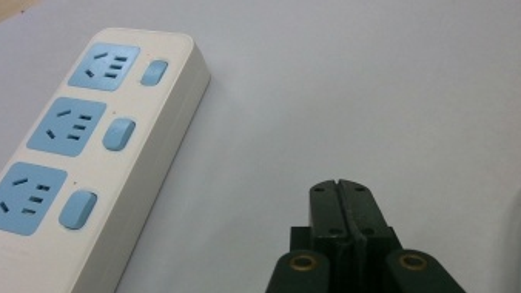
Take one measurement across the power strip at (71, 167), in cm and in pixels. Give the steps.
True size ~ 7.4 cm
Opposite edges: (22, 144), (150, 204)
Size in the image = sqrt((150 - 22)**2 + (204 - 144)**2) = 141 px
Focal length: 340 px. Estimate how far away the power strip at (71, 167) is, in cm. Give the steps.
Depth = focal length * true size / size in the image = 340 * 7.4 / 141 = 17.8 cm
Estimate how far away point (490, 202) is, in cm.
16.8
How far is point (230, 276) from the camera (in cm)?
16.5
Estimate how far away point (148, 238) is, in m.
0.177
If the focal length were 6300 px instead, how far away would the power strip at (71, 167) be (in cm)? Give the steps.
Depth = focal length * true size / size in the image = 6300 * 7.4 / 141 = 330.6 cm
